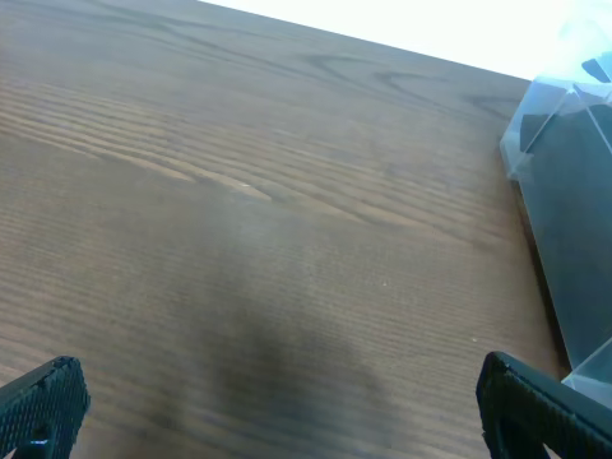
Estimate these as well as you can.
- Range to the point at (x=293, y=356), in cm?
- 23.7 cm
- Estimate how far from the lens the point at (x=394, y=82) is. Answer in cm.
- 49.9 cm
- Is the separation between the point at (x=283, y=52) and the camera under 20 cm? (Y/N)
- N
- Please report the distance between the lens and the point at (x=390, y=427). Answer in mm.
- 224 mm
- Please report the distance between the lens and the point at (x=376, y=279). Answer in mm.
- 290 mm
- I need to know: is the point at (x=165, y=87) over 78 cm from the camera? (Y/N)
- N
